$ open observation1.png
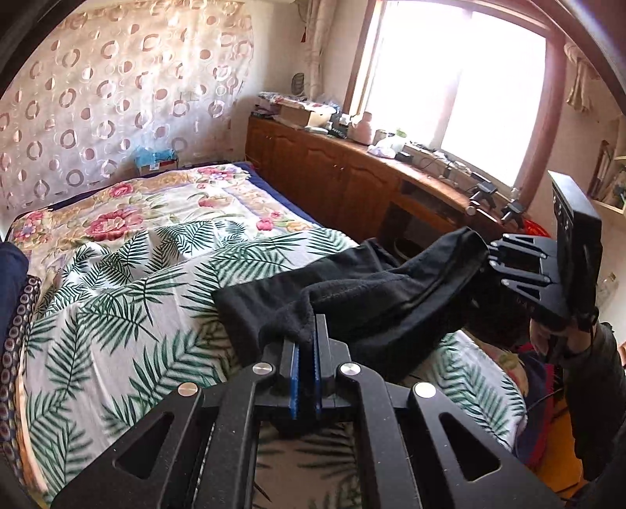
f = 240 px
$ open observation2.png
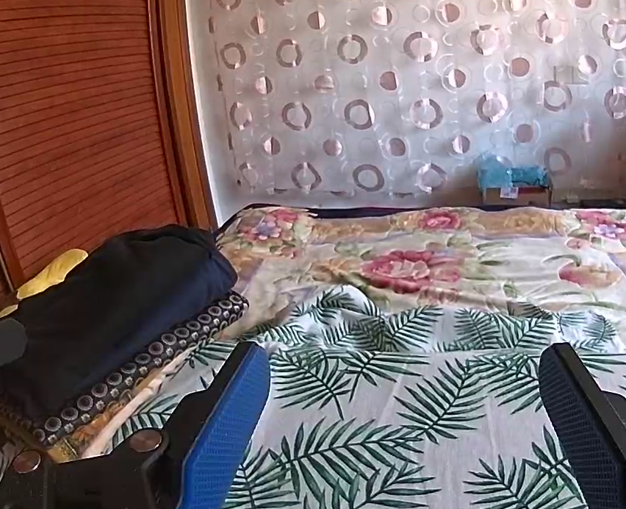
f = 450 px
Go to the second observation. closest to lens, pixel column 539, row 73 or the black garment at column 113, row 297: black garment at column 113, row 297
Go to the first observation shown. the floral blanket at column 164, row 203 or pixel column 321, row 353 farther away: floral blanket at column 164, row 203
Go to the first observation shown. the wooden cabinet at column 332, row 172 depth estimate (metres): 1.45
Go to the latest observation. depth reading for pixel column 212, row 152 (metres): 2.39
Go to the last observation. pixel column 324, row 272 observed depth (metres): 1.22
